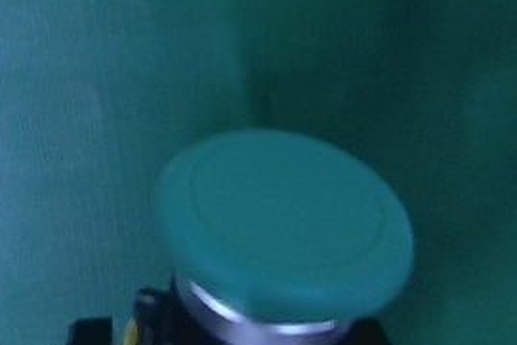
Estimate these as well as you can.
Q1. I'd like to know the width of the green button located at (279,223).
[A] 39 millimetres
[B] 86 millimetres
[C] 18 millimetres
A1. A

